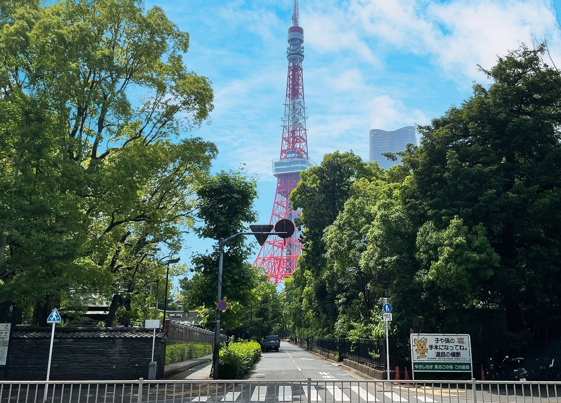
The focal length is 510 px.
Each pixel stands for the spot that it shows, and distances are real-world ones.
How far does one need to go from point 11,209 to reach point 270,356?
4603 cm

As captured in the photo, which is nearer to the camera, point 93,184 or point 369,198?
point 93,184

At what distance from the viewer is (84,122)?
25318 mm

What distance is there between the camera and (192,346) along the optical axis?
3570 centimetres

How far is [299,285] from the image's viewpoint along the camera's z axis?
56733 millimetres

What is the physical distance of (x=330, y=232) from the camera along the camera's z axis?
117ft

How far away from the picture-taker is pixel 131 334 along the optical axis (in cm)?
2323

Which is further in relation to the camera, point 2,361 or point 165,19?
point 165,19

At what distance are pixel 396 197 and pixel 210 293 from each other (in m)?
12.4

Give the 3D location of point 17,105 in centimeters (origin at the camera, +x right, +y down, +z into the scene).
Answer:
(-954, -350, 1868)

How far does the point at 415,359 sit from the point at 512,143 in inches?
452

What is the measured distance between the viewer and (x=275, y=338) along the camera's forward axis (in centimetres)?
7508

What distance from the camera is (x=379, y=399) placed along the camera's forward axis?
17017mm

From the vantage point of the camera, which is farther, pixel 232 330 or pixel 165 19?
pixel 232 330

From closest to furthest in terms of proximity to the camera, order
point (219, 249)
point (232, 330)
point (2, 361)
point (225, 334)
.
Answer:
point (2, 361)
point (219, 249)
point (225, 334)
point (232, 330)

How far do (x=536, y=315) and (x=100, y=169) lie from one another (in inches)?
852

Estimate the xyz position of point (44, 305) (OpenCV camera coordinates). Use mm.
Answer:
(-11361, 4982, 25214)

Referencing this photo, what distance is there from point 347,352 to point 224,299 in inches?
585

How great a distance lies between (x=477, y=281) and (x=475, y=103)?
9.43 m

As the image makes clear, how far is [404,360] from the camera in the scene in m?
24.4

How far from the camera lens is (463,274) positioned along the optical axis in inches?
836

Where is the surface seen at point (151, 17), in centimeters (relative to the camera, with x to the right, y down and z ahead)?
(-655, -934, 2563)

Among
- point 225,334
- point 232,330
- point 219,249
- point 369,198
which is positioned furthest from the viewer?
point 232,330
